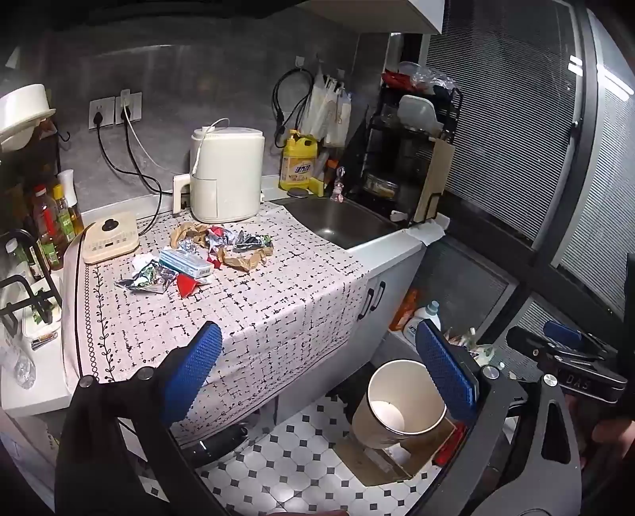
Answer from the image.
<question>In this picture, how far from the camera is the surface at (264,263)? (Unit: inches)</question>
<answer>about 21.2 inches</answer>
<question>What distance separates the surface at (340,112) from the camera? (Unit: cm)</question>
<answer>about 88.4 centimeters</answer>
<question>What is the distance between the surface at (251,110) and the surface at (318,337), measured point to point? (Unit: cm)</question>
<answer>about 76.3 centimeters</answer>
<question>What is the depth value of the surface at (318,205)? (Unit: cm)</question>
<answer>about 94.8 centimeters</answer>
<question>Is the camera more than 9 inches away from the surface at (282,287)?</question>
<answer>yes</answer>
